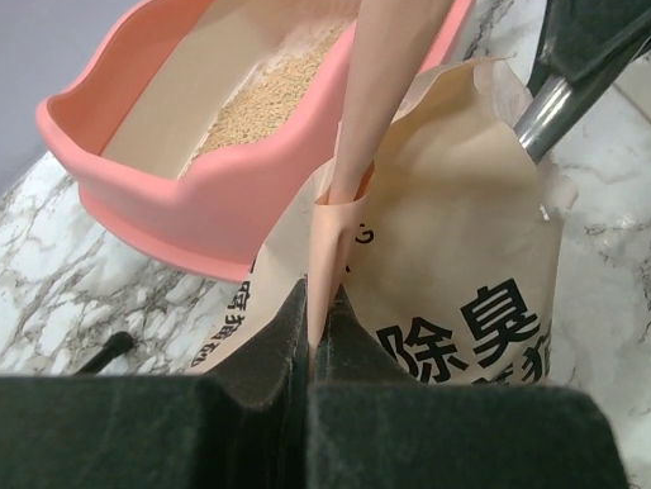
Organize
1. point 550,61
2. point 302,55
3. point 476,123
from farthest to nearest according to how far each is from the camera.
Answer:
point 302,55 > point 550,61 > point 476,123

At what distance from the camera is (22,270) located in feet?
1.83

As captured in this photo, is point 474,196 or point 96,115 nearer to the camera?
point 474,196

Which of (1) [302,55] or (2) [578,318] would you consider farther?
(1) [302,55]

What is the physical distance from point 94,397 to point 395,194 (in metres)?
0.11

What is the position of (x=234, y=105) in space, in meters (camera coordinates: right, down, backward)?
(-0.097, -0.149, -0.531)

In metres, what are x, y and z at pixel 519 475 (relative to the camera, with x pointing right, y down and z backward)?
(0.012, 0.014, -0.030)

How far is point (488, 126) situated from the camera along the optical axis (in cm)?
13.2

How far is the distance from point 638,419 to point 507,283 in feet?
0.67

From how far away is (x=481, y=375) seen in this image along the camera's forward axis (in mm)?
162

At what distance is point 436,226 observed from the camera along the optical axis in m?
0.14

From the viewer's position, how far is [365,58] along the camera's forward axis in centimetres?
8.9

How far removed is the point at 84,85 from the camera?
15.84 inches

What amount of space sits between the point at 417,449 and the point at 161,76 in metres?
0.51

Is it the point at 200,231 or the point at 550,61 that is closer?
the point at 550,61

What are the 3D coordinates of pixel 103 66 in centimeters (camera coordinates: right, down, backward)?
(-18.5, -14.9, -41.4)

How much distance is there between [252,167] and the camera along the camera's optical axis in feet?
0.90

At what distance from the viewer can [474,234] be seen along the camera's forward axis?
143mm

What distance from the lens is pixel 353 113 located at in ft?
0.31

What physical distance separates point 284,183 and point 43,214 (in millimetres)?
433

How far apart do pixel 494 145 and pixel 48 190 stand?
610 millimetres

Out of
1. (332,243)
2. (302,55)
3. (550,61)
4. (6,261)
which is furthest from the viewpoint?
(6,261)

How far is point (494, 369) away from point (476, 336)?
1.5 cm
